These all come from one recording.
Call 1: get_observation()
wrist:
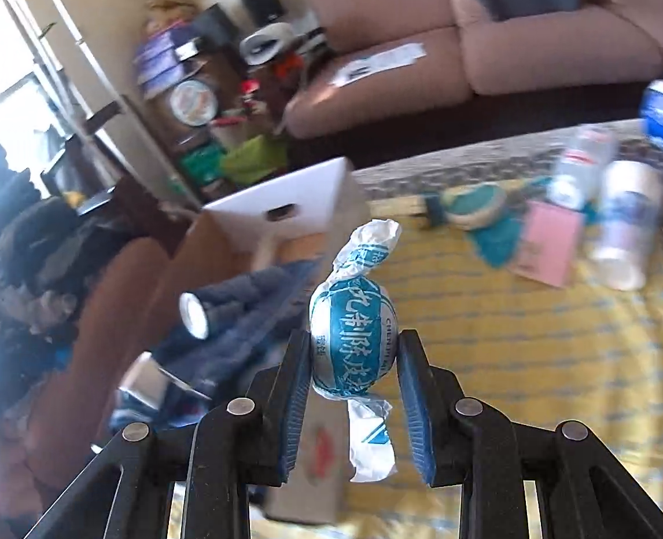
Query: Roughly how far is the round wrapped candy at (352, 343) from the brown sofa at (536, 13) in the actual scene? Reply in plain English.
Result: Estimated: 130.4cm.
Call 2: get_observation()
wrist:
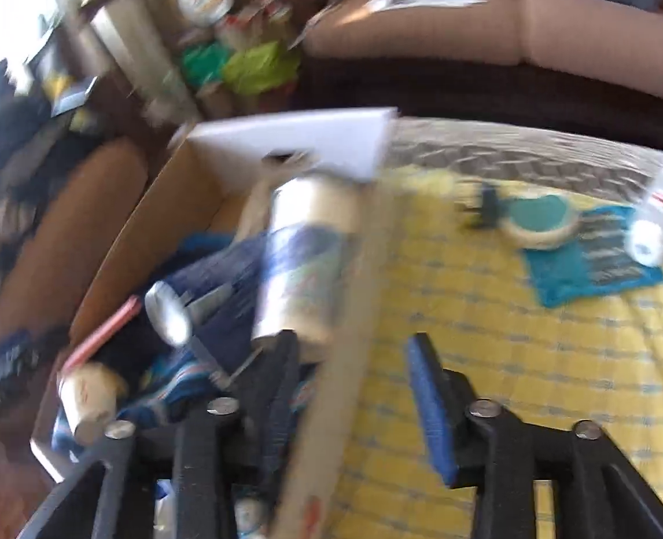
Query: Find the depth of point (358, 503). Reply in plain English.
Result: Estimated at 22.8cm.
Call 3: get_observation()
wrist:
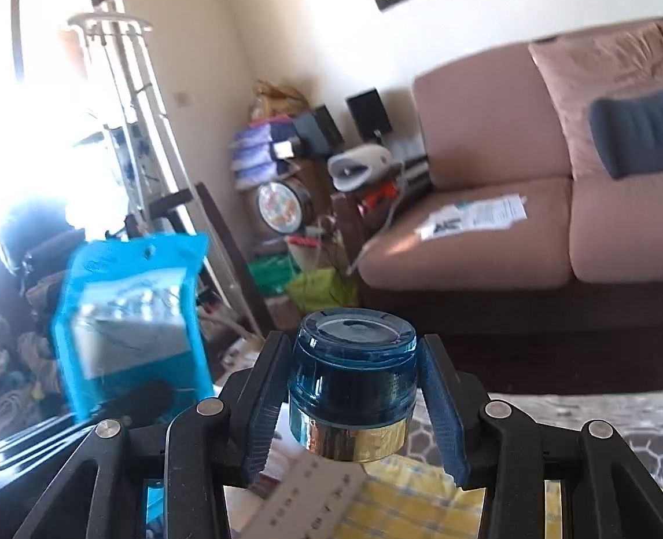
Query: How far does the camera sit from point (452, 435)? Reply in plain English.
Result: The camera is 7.1cm from point (452, 435).
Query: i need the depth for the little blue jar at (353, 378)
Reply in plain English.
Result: The camera is 9.6cm from the little blue jar at (353, 378).
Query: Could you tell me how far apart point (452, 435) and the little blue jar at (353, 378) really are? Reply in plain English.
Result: Estimated: 3.3cm.
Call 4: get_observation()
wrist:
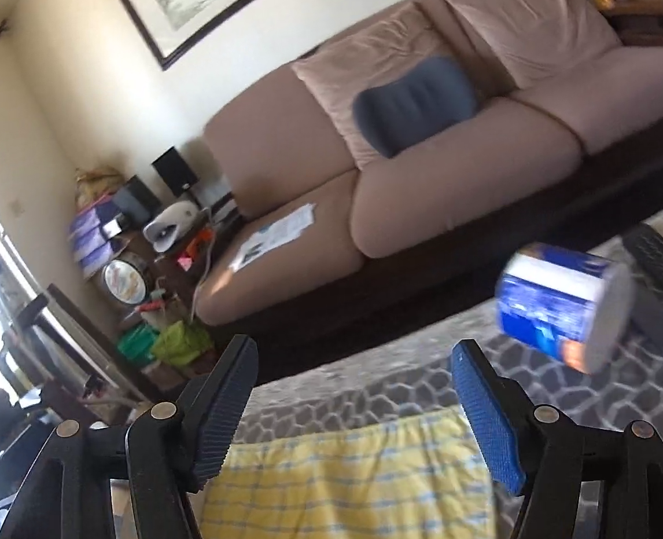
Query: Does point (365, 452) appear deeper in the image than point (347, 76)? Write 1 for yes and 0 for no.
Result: 0
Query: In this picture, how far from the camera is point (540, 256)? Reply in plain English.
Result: The camera is 28.0cm from point (540, 256).
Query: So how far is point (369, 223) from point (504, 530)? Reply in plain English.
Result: approx 76.5cm
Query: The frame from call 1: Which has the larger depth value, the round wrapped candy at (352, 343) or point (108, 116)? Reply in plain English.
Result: The farther one is point (108, 116).
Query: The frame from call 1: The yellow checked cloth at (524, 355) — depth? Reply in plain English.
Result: Around 27.9cm.
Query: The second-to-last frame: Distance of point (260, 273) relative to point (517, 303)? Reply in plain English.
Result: roughly 114.7cm
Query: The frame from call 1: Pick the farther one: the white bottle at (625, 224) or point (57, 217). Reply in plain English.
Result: Point (57, 217) is the farther one.
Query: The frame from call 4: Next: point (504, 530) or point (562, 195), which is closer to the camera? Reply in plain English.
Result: Point (504, 530) is closer to the camera.
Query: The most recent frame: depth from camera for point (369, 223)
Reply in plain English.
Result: 89.1cm or so.
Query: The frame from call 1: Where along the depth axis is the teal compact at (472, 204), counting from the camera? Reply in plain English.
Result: Roughly 39.1cm.
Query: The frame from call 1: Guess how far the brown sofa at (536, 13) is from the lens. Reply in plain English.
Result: The brown sofa at (536, 13) sits about 80.9cm away.
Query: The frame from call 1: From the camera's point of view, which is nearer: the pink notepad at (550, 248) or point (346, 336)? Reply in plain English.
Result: I'd say point (346, 336).
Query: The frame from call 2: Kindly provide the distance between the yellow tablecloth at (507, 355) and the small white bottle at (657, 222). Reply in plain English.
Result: It comes to 19.8cm.
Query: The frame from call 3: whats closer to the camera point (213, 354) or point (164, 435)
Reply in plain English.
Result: Point (164, 435) is the nearer one.
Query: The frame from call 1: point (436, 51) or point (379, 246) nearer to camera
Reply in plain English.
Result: Should be point (379, 246).
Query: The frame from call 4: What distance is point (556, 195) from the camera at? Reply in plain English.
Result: Depth: 75.4cm.
